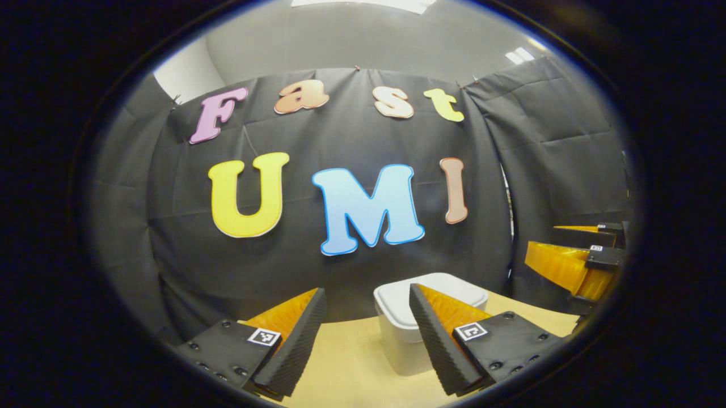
<question>Find which of the spot at pixel (467, 132) and the spot at pixel (437, 329) lies farther from the camera.
[a] the spot at pixel (467, 132)
[b] the spot at pixel (437, 329)</question>
<answer>a</answer>
<question>Depth ordering question: the spot at pixel (276, 300) in front of the spot at pixel (353, 139) relative to the camera?
[a] No
[b] Yes</question>
<answer>b</answer>
<question>What's the distance from my viewpoint to the spot at pixel (411, 211)?
[a] 67.8 cm
[b] 32.1 cm</question>
<answer>a</answer>
<question>Which is the far one, the spot at pixel (491, 139) or the spot at pixel (356, 242)?
[a] the spot at pixel (491, 139)
[b] the spot at pixel (356, 242)</question>
<answer>a</answer>
<question>The spot at pixel (353, 139) is how far from the spot at pixel (437, 329)?
[a] 74.5 cm
[b] 126.8 cm
[c] 215.6 cm
[d] 366.7 cm</question>
<answer>a</answer>
